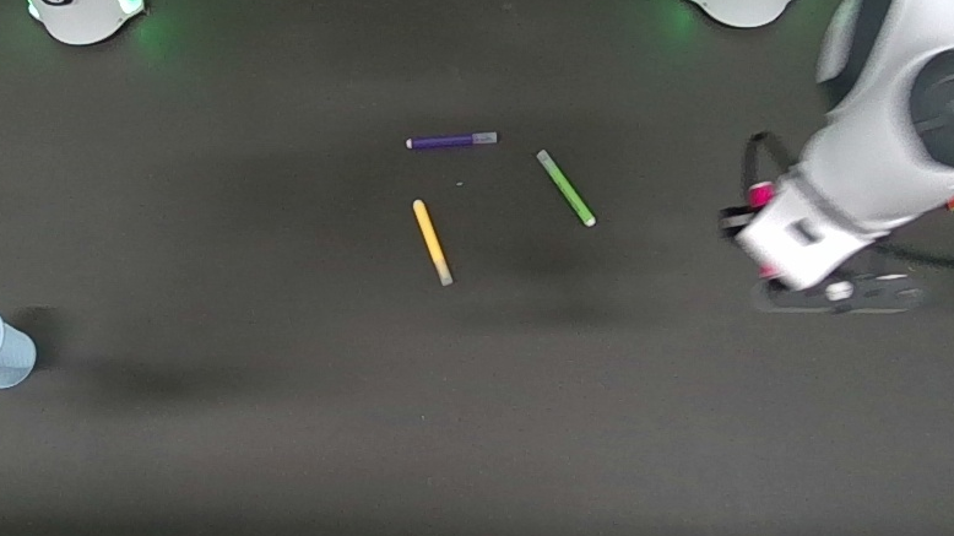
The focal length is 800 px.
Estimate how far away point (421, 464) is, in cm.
102.1
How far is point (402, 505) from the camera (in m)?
1.006
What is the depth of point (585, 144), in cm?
116.8
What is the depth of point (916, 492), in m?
0.980
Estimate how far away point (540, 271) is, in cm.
110.6
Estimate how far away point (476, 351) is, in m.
1.071
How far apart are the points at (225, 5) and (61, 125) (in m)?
0.318
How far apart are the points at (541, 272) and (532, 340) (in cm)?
9.9
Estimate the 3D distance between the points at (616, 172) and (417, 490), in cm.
52.8
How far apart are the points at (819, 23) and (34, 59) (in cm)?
121.9
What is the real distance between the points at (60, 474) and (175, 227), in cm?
36.4
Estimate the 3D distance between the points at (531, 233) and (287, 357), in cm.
38.0
